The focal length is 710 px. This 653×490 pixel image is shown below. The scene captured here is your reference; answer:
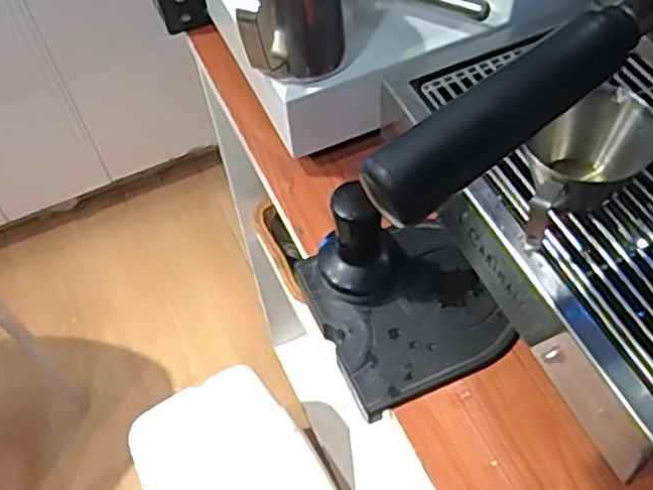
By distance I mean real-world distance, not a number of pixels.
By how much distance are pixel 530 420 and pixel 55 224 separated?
1.532 metres

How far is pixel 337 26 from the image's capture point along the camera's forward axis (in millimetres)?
497

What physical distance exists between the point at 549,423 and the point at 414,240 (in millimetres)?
159

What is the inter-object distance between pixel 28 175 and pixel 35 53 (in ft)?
0.958

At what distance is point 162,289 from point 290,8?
48.67 inches

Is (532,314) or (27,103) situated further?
(27,103)

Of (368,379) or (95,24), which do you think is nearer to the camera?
(368,379)

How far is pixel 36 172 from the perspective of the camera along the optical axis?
63.64 inches

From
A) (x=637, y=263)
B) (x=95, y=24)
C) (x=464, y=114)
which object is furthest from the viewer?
(x=95, y=24)

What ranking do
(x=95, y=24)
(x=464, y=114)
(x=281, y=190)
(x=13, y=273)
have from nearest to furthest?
(x=464, y=114) < (x=281, y=190) < (x=95, y=24) < (x=13, y=273)

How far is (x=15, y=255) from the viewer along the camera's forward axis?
166.2 cm

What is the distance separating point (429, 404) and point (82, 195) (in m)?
1.418

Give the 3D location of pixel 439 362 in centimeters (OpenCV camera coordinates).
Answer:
(7.4, 7.6, 46.2)

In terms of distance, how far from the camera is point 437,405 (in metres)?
0.449

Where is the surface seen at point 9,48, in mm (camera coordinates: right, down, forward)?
(-644, -398, 1432)

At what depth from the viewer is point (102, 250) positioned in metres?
1.669

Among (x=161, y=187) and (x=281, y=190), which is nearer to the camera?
(x=281, y=190)

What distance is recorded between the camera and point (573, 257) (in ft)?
1.235

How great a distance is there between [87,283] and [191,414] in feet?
2.119

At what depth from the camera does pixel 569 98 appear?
28.8 centimetres

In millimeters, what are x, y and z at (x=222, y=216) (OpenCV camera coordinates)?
(-253, -70, 1713)

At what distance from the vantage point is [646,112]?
1.190 feet

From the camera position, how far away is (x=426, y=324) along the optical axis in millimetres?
481
